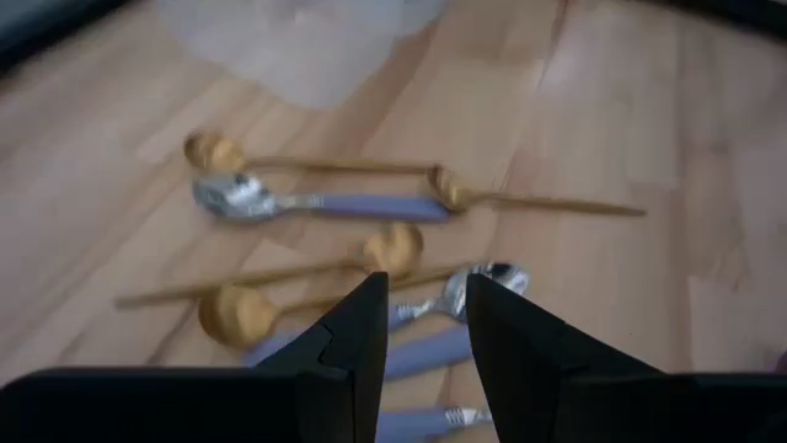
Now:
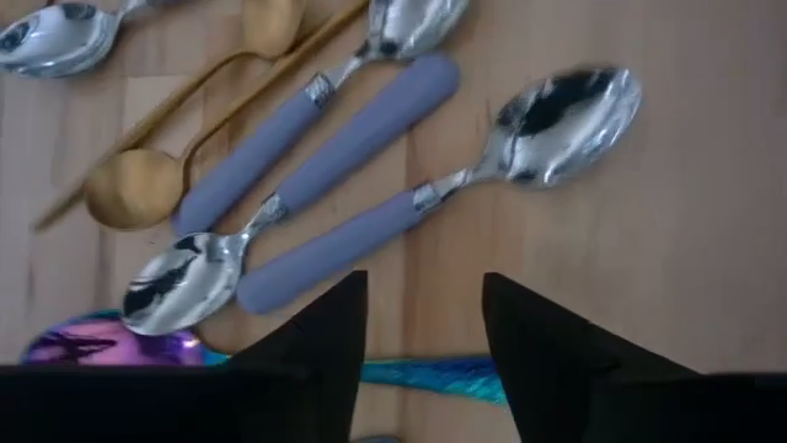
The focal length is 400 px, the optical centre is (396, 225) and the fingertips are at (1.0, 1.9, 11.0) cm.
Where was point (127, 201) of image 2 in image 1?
[240, 322]
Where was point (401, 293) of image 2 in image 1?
out of view
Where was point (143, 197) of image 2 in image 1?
[251, 324]
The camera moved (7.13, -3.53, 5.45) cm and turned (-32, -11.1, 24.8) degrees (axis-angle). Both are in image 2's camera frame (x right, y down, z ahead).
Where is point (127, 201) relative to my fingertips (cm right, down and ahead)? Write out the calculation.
In image 1: (240, 322)
Lens distortion: small
Corrected for the turn = (240, 322) rotated by (32, 11.1, -24.8) degrees = (329, 138)
Parallax in x = 329 − 127 = 202 px
Pixels from centre = 329 − 396 = -67 px
Depth = (focal length × move right − pixels from centre × move ahead) ÷ parallax = (400 × 7.13 − (-67) × 5.45) ÷ 202 = (2852 − (-365.15)) ÷ 202 = 3217.15 ÷ 202 = 15.9 cm
Right of the camera = (x − centre x) × depth ÷ focal length = (127 − 396) × 15.9 ÷ 400 = -10.7 cm
Down from the camera = (y − centre y) × depth ÷ focal length = (201 − 225) × 15.9 ÷ 400 = -1.0 cm
From the fingertips = (right, down, depth) − fingertips = (-10.7, -1.0, 15.9) − (1.0, 1.9, 11.0) = (-11.7, -2.9, 4.9) cm
Between the fingers? no
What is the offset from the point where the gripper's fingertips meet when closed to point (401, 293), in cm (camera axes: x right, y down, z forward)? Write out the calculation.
In image 1: out of view, so can't triangulate
Estimated depth ≈ 16.1 cm
Right of the camera = (x − centre x) × depth ÷ focal length = (401 − 396) × 16.1 ÷ 400 = 0.2 cm
Down from the camera = (y − centre y) × depth ÷ focal length = (293 − 225) × 16.1 ÷ 400 = 2.7 cm
From the fingertips = (right, down, depth) − fingertips = (0.2, 2.7, 16.1) − (1.0, 1.9, 11.0) = (-0.8, 0.8, 5.1) cm
Between the fingers? no
